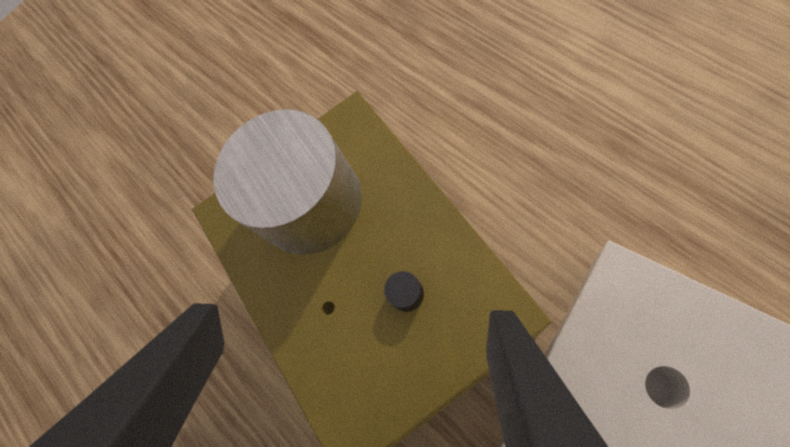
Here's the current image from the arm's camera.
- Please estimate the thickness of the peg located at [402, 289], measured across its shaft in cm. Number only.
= 1.1
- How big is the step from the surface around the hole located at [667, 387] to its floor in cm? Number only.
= 1.7
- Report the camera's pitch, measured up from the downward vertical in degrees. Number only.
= 22
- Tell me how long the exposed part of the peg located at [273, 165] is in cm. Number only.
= 2.9
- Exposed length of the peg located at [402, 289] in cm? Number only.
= 0.8
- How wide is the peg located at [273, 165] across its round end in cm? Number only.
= 3.7
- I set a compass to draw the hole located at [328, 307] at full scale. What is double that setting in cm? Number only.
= 0.4
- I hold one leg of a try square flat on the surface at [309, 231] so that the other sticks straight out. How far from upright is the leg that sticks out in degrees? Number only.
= 90
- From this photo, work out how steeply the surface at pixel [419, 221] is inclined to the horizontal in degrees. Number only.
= 0
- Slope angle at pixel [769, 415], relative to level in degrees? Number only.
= 0
